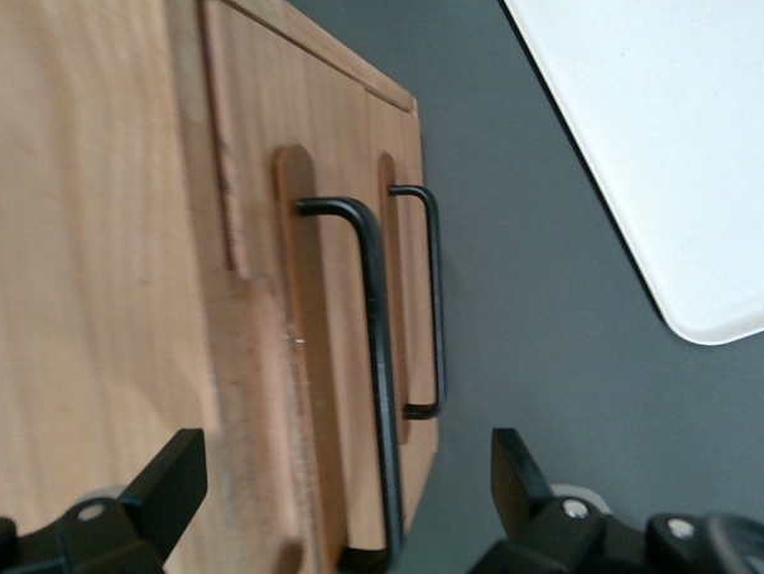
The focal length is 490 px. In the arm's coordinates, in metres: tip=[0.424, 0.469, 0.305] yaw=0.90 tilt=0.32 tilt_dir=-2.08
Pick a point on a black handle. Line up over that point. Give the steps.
Black handle: at (358, 555)
Spot straight below the gripper: (384, 382)
Offset right in the picture ≈ -0.013 m
Offset up in the picture ≈ -0.085 m
Picture right, in the arm's axes = (cos(yaw), sin(yaw)) = (cos(0.90), sin(0.90)) = (0.622, 0.783)
Picture up, in the arm's axes = (-sin(yaw), cos(yaw)) = (-0.783, 0.622)
Move = offset right × picture right + offset up × picture up = -0.013 × (0.622, 0.783) + (-0.085) × (-0.783, 0.622) = (0.058, -0.063) m
Goal = tip + move = (0.424, 0.469) + (0.058, -0.063) = (0.482, 0.406) m
Distance to move = √(0.058² + (-0.063)²) = 0.086 m
Lined up before the move (within 0.02 m)? 0.086 ≥ 0.02, so no
